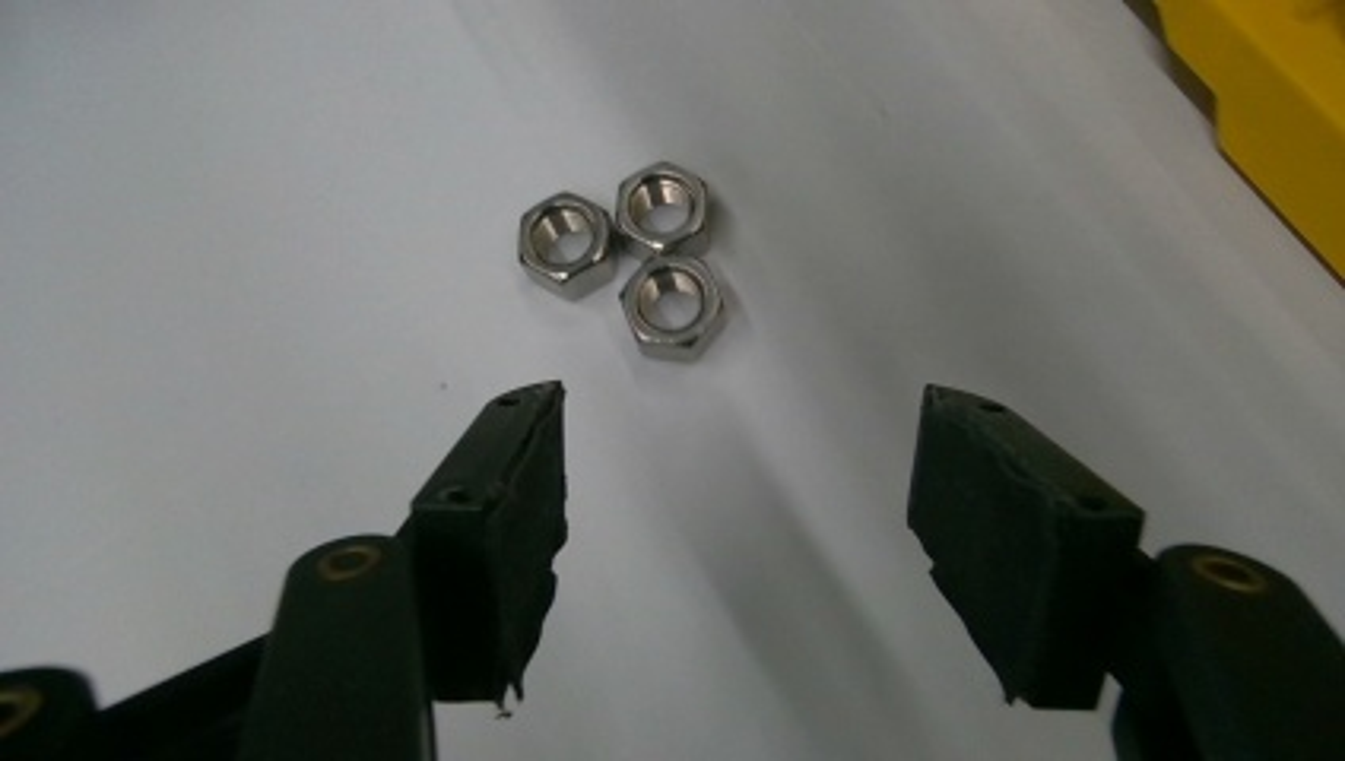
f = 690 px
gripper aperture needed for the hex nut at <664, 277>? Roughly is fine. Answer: Something like 2cm.
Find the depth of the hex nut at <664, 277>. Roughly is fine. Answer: Estimated at 16cm.
